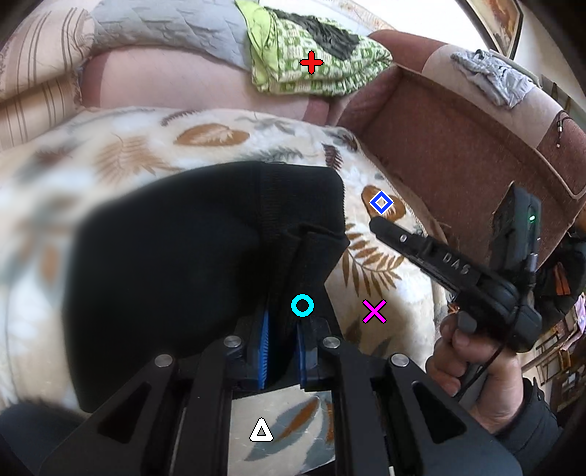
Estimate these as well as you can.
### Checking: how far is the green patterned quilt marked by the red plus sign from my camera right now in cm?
44.9

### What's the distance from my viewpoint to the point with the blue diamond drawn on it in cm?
42.2

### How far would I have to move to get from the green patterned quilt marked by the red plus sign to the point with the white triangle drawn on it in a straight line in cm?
69.2

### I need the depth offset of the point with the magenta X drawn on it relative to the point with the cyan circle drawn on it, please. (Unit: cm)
12.9

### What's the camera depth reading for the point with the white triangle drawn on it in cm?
12.5

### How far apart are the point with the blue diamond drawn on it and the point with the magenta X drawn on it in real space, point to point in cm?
27.0

